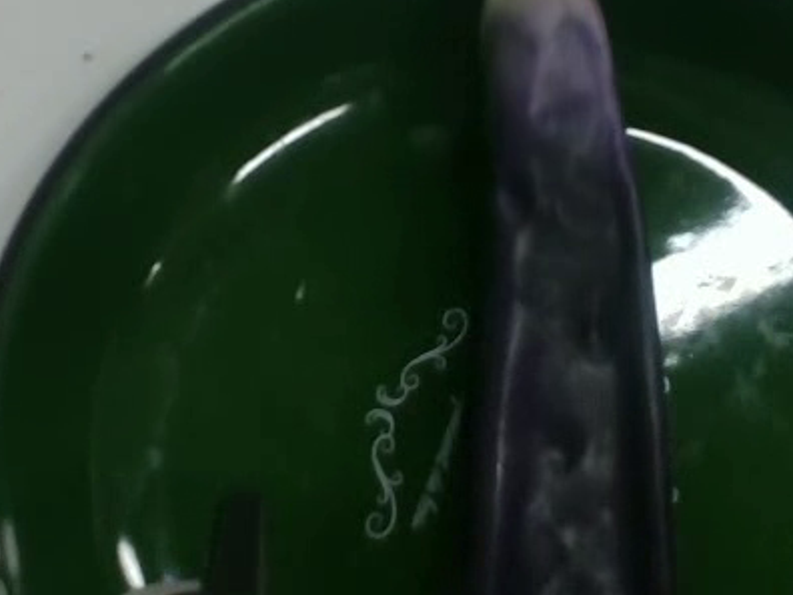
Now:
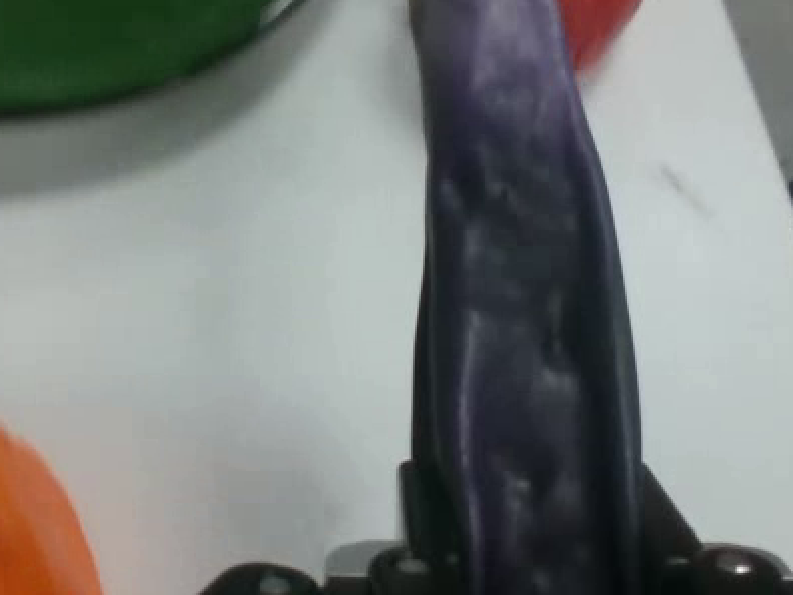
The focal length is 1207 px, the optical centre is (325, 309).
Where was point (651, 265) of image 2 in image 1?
out of view
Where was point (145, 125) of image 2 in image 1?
out of view
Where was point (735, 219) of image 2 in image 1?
out of view
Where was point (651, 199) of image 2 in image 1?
out of view
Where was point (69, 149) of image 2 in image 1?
out of view
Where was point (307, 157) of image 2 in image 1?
out of view
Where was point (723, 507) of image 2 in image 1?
out of view
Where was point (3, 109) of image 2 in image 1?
out of view
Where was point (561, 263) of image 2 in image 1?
moved
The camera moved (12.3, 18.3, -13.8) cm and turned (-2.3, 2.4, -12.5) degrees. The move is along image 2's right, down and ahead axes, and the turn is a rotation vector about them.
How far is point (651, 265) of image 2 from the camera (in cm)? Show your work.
Same point in image 1: out of view, so can't triangulate
Depth ≈ 36.0 cm
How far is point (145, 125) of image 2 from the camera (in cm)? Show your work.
Same point in image 1: out of view, so can't triangulate
Depth ≈ 37.3 cm
